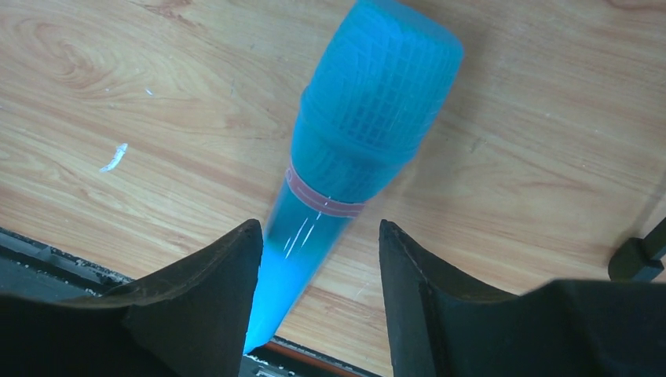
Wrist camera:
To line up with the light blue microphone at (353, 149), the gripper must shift right.
